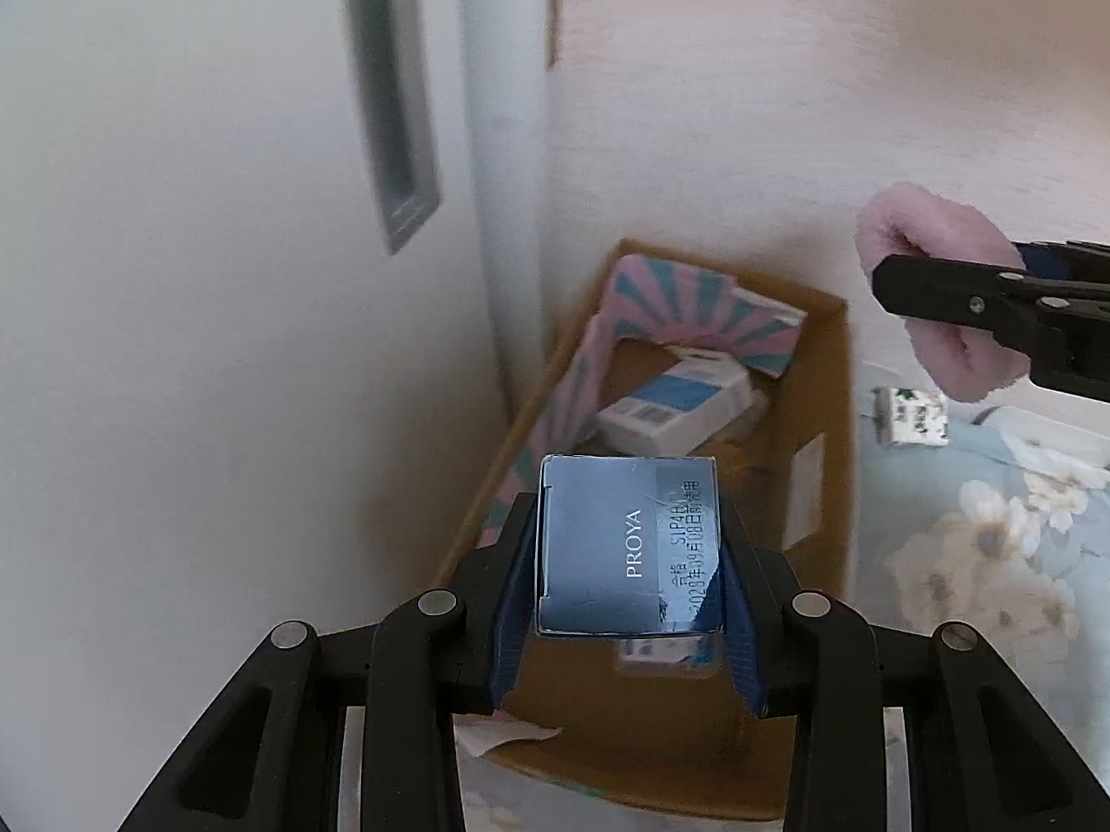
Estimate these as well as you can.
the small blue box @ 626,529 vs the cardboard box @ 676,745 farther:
cardboard box
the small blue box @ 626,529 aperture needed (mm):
36
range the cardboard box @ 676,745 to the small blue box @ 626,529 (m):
0.24
